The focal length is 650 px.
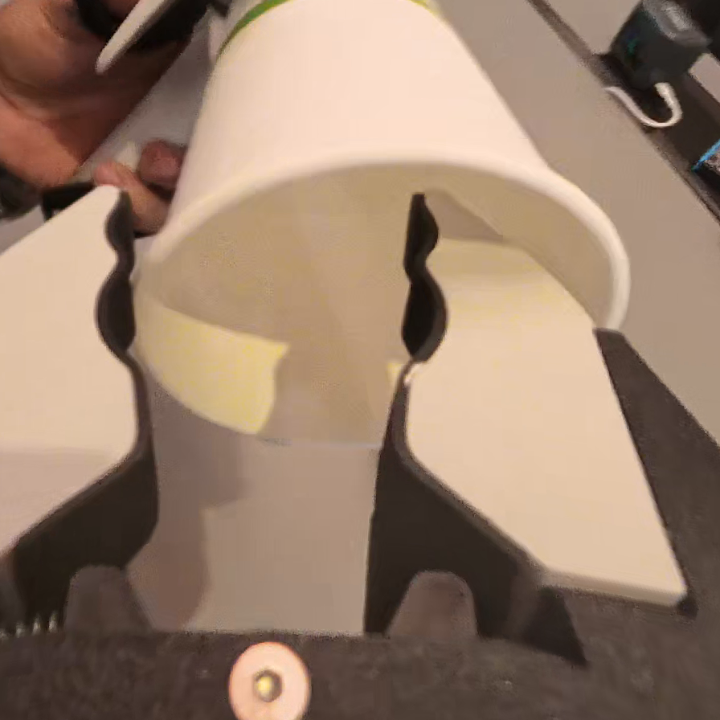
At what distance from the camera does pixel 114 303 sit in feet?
0.306

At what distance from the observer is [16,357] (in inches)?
3.14

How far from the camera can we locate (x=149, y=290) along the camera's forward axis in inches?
4.41

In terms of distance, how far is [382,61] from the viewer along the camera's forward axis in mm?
104

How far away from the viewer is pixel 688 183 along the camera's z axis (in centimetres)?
58.3

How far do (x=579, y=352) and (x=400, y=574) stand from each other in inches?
10.45

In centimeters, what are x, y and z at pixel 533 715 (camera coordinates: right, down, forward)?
(1.2, 2.5, 5.6)

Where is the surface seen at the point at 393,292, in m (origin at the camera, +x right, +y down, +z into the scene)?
(0.007, -0.016, 0.148)

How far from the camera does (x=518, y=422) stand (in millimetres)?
82

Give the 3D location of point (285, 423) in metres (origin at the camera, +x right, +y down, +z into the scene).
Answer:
(-0.017, 0.012, 0.144)

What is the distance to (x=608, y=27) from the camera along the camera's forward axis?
69.7cm

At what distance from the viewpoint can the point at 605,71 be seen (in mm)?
646

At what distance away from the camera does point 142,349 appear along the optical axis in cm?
12.1

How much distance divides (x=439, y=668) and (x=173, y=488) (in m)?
0.299
